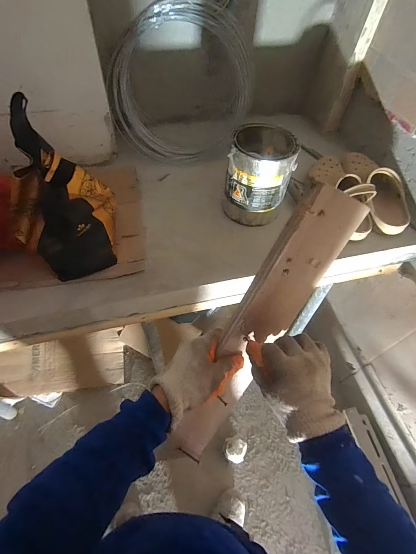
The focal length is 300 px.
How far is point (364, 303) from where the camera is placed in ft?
3.631

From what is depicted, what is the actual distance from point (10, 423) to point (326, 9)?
1.902 metres

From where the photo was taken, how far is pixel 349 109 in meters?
0.992

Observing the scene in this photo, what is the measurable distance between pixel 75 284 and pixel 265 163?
506mm

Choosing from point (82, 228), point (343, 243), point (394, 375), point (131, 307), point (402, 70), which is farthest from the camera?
point (394, 375)

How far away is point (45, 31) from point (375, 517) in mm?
1015

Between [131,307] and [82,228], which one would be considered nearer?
[82,228]

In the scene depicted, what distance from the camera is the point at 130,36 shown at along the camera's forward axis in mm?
832

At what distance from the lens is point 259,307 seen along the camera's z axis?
39.4cm

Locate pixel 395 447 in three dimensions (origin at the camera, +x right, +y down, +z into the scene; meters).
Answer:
(0.680, 0.618, 1.093)

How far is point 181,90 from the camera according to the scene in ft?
3.257

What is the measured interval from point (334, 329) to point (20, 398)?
136.8 cm

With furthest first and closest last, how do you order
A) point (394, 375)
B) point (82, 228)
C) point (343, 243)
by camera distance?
point (394, 375)
point (82, 228)
point (343, 243)

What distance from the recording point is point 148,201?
2.753 ft

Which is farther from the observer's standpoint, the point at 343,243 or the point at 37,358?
the point at 37,358

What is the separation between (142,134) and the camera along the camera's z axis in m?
0.981

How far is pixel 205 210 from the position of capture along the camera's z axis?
2.771 ft

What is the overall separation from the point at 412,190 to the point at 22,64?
1055 mm

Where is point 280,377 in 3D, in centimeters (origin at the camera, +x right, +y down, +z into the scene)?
(8.8, 12.3, 36.7)

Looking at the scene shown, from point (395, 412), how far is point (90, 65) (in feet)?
4.663

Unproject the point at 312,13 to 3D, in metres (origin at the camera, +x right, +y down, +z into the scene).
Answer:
(0.324, -0.815, 0.908)

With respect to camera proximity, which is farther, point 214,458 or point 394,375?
point 214,458

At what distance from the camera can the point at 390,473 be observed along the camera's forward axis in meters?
1.038
